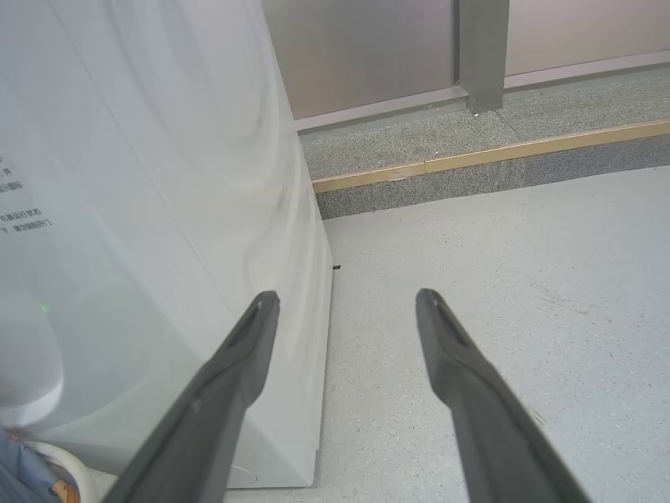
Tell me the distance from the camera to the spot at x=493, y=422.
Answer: 0.068m
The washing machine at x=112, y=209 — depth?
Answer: 0.180m
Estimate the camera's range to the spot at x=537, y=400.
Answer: 0.452m
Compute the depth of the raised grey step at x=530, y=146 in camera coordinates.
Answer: 0.788m
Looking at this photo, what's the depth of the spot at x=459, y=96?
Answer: 0.975m
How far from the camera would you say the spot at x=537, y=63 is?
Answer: 0.947m
